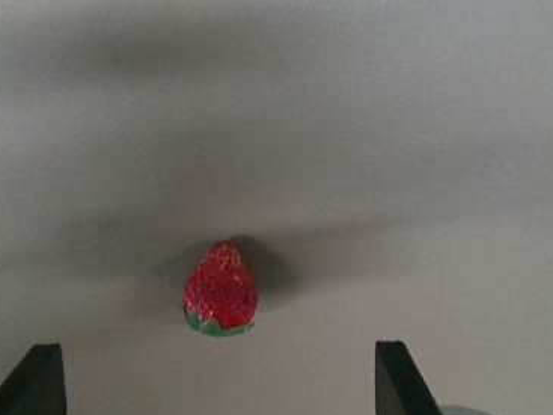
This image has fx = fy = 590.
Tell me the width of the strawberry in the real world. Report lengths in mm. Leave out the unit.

30

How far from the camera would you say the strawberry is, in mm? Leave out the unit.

237

